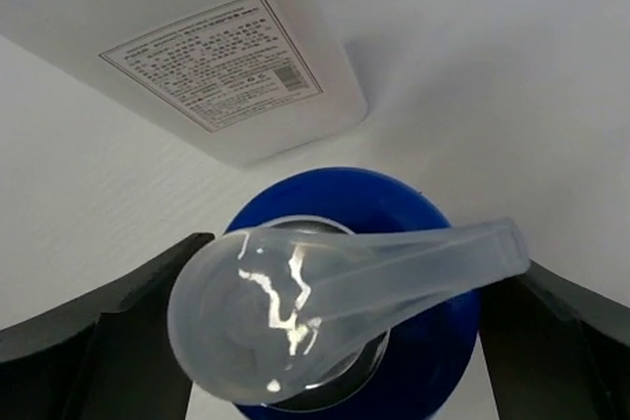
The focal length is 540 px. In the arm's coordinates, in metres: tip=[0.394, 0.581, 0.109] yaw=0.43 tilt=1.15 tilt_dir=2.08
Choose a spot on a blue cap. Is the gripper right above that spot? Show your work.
Blue cap: pixel (409, 393)
Where the gripper would land: (338, 247)
Error right in the picture ≈ 0.021 m
Error up in the picture ≈ -0.033 m
Picture right, in the arm's axes = (cos(yaw), sin(yaw)) = (cos(0.43), sin(0.43)) = (0.909, 0.417)
Picture up, in the arm's axes = (-sin(yaw), cos(yaw)) = (-0.417, 0.909)
Move = error right × picture right + error up × picture up = 0.021 × (0.909, 0.417) + (-0.033) × (-0.417, 0.909) = (0.033, -0.021) m
Goal = tip + move = (0.394, 0.581) + (0.033, -0.021) = (0.427, 0.560) m
Length of the move = √(0.033² + (-0.021)²) = 0.039 m
Lined up (within 0.02 m)? 0.039 ≥ 0.02, so no
